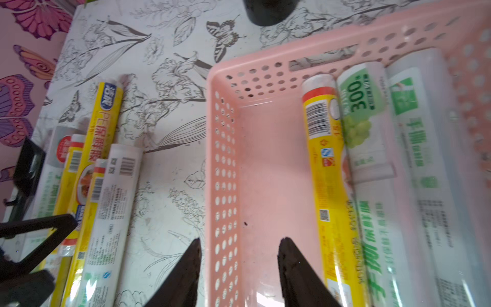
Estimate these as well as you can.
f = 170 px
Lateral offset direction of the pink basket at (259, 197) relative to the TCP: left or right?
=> Right, I think.
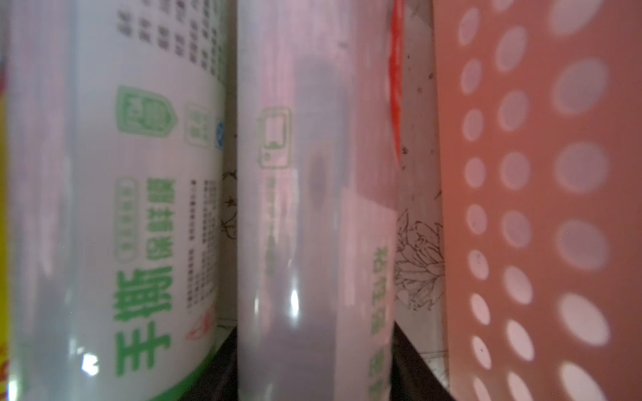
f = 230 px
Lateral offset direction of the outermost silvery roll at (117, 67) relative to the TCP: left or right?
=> Left, I think.
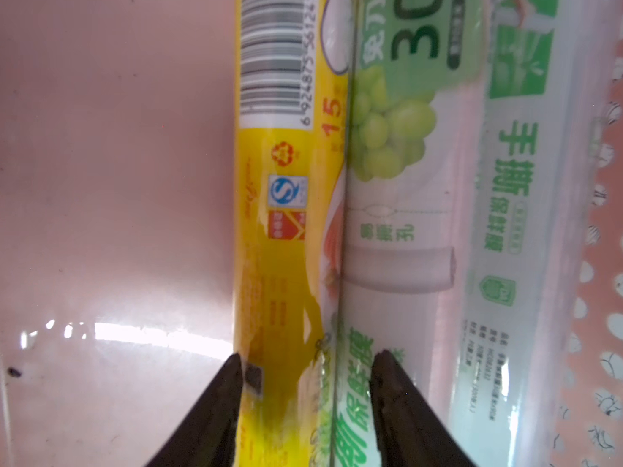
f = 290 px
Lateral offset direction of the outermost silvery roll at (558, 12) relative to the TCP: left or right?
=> Right, I think.
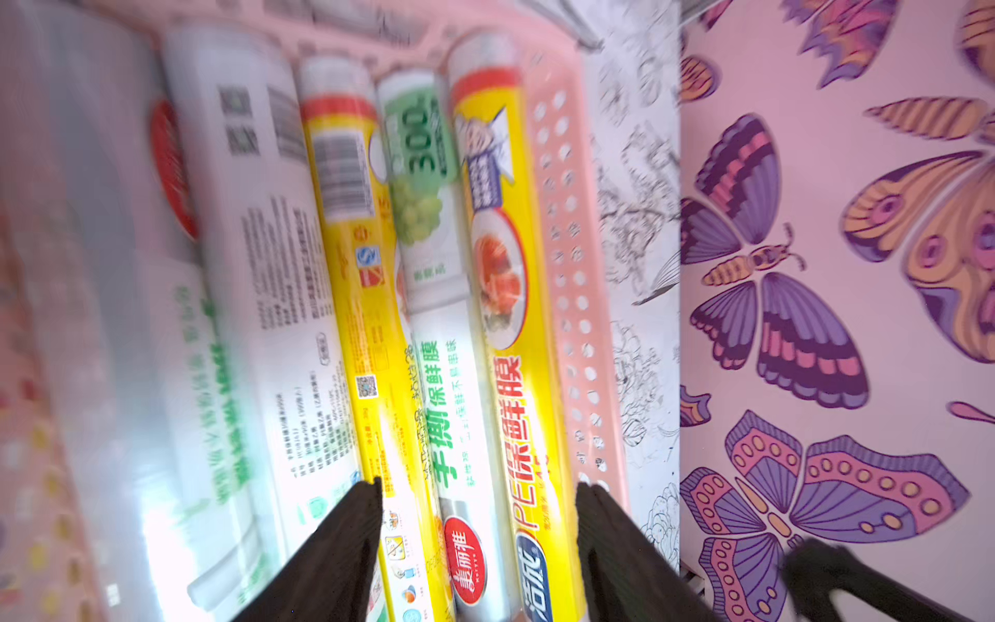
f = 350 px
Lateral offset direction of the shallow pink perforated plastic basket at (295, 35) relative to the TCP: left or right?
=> Left, I think.
